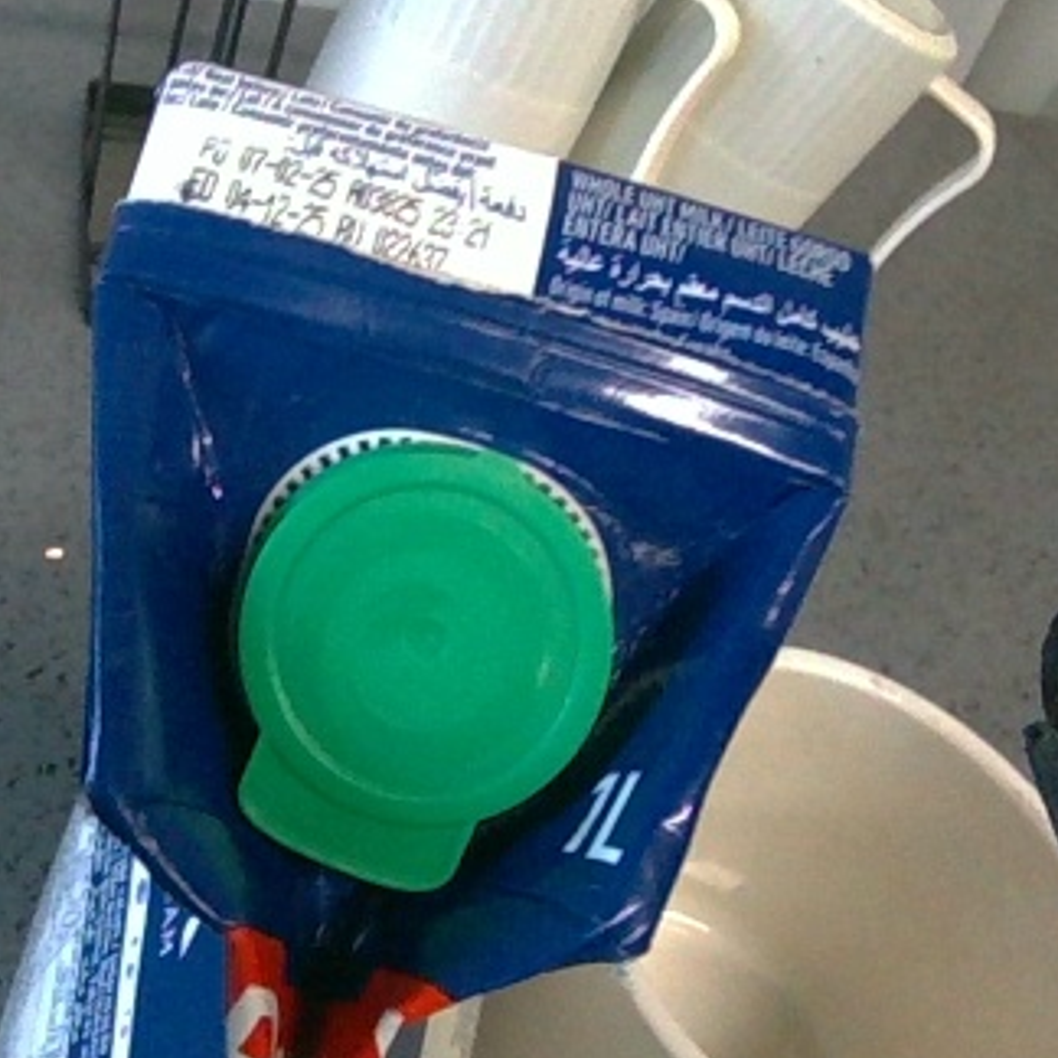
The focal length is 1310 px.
For the green cap, the width is 1 inch.
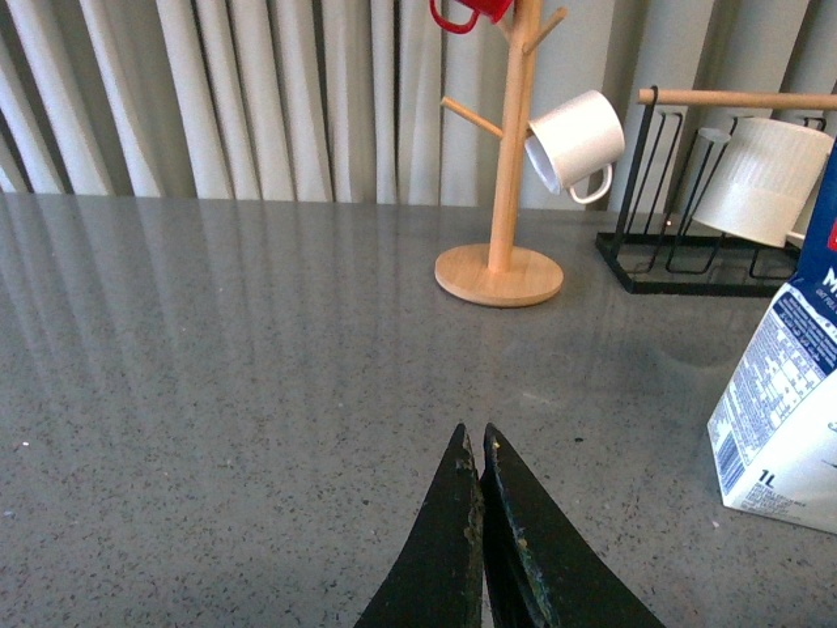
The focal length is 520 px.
For the cup at (577, 140), the width is 3 inches.
